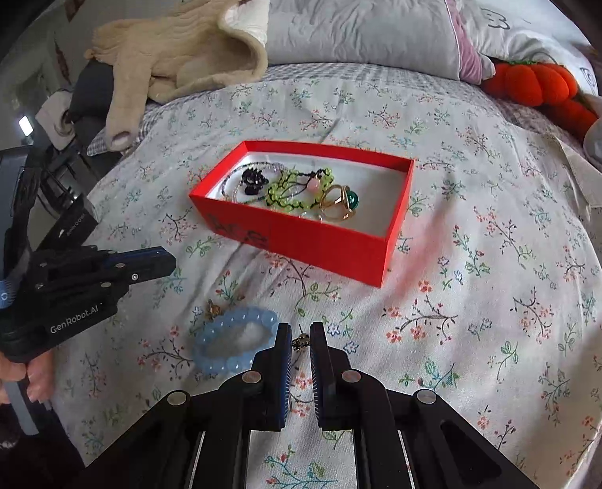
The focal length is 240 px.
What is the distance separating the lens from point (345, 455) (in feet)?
0.348

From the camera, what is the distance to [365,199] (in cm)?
18.2

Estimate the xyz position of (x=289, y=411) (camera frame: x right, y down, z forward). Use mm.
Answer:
(-8, 108, 132)

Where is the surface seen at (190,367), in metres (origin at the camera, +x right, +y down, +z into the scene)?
(-0.090, 0.097, 0.165)

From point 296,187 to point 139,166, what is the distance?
389 mm

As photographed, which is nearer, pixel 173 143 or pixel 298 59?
pixel 173 143

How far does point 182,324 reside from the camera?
7.50 inches

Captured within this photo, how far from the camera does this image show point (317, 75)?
0.439 m

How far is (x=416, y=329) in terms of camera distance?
0.504 feet

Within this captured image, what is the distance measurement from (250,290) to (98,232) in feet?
1.034

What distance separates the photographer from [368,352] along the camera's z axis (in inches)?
5.96

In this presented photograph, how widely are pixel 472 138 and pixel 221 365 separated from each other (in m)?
0.447

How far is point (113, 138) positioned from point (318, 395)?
950 millimetres

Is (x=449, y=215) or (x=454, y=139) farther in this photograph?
(x=454, y=139)

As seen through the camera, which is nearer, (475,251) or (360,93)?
(475,251)

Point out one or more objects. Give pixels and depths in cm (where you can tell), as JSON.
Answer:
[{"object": "beige blanket", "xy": [190, 48]}, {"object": "light blue bead bracelet", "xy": [229, 341]}, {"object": "orange plush", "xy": [538, 84]}, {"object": "red box", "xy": [320, 242], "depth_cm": 16.7}, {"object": "small earring", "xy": [300, 339]}]

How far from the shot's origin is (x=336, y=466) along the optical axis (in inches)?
3.99

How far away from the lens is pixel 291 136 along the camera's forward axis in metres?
0.372
